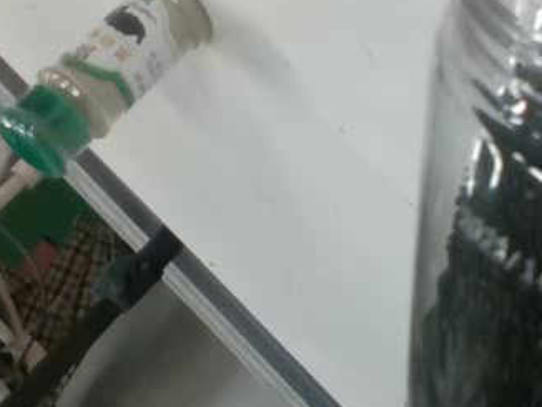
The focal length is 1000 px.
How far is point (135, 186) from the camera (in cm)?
70.1
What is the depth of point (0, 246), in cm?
214.1
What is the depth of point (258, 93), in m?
0.50
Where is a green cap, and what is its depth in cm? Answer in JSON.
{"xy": [44, 127], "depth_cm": 42.4}
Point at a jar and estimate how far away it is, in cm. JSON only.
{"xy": [103, 75], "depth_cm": 43.9}
